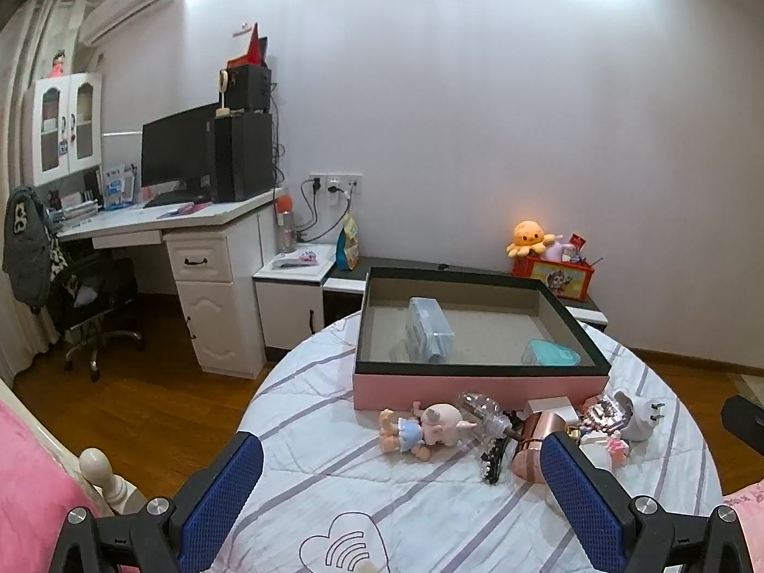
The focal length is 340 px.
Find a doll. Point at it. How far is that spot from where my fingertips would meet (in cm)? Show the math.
Where the fingertips would meet: pixel (398, 424), depth: about 13.1 cm
Doll: pixel (413, 435), depth: about 28.4 cm
Forward = object depth - fingertip depth = 28.4 - 13.1 = 15.3 cm
Right of the fingertips: about 1.3 cm
Down from the fingertips: about 5.1 cm
Total distance = sqrt(forward^2 + right^2 + down^2) = sqrt(15.3^2 + 1.3^2 + 5.1^2) = 16.2 cm
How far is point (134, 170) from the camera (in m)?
1.362
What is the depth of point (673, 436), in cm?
29.7
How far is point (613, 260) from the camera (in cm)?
142.9
